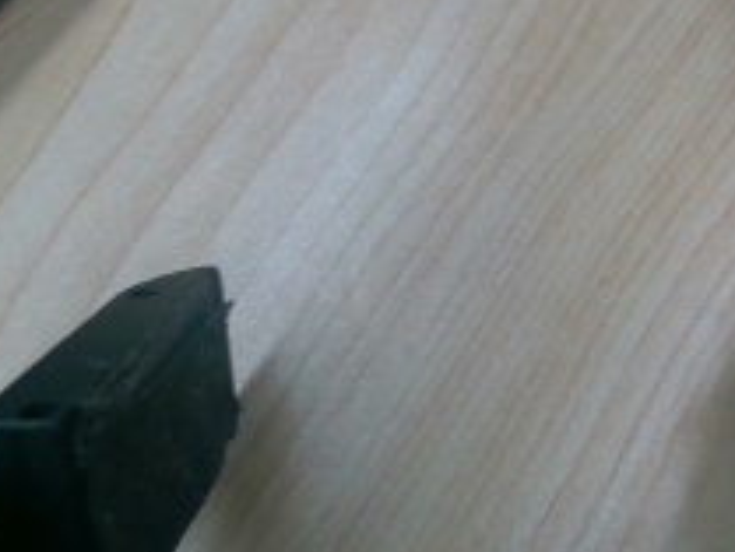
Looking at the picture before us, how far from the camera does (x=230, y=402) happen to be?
9.6 cm

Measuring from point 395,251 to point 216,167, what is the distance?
0.104ft

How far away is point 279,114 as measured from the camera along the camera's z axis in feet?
0.41

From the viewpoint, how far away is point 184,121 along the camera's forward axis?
0.418 feet

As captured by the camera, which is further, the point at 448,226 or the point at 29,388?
the point at 448,226

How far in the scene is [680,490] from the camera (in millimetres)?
94

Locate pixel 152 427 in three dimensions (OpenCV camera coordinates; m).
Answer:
(-0.020, 0.014, 0.074)

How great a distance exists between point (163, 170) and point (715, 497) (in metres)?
0.09

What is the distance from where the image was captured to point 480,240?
0.11 m

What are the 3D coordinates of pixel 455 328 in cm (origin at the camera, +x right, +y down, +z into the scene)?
(1.3, 0.8, 10.7)

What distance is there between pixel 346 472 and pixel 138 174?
57 millimetres

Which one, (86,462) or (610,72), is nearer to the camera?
(86,462)

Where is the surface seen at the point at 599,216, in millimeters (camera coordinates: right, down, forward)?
(35, -9, 113)

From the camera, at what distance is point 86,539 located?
65mm

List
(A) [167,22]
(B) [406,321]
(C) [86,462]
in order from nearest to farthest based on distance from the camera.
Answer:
1. (C) [86,462]
2. (B) [406,321]
3. (A) [167,22]

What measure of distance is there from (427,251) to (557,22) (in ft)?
0.16

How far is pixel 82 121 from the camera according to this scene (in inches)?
5.09

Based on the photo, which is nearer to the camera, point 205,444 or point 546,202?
point 205,444

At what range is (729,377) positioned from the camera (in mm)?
100

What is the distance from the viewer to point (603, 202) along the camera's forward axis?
113mm

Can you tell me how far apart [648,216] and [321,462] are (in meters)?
0.06

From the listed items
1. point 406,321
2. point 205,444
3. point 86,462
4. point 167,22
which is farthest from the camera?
point 167,22
